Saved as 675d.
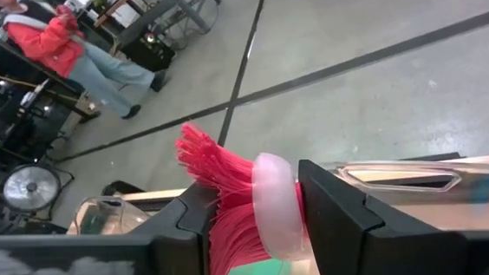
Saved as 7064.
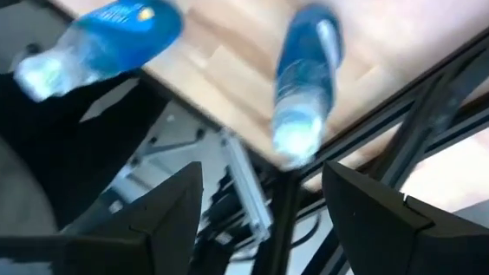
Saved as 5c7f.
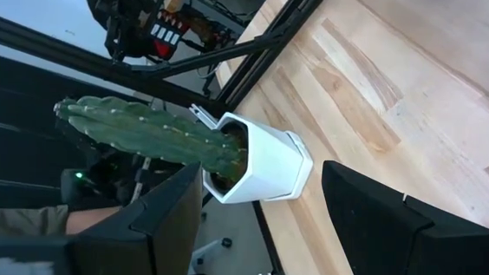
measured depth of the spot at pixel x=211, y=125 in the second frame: 0.4 metres
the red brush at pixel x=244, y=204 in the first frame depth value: 0.1 metres
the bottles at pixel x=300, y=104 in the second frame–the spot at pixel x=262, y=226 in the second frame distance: 0.2 metres
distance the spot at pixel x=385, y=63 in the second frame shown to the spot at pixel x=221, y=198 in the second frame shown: 0.3 metres
